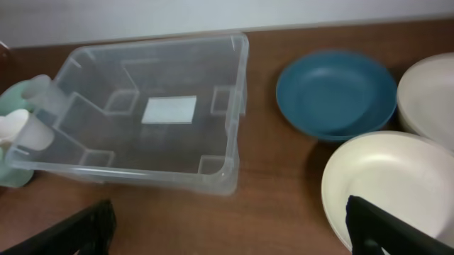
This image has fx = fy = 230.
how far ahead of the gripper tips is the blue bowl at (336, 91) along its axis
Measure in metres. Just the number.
0.382

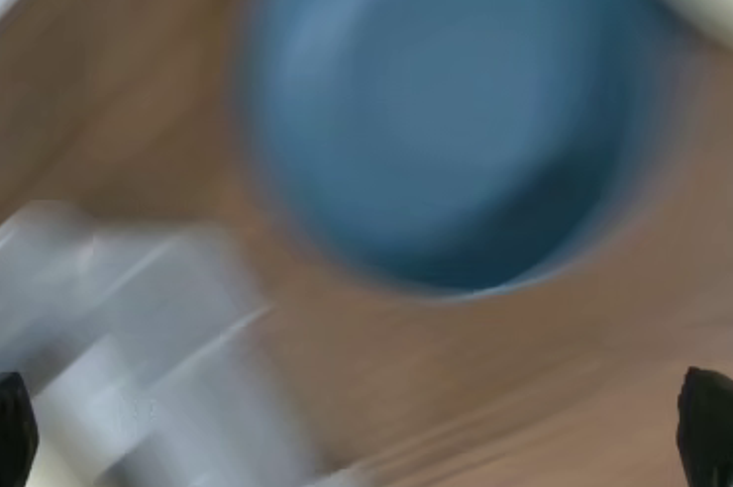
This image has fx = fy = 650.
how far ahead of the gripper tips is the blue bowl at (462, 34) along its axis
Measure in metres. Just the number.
0.269

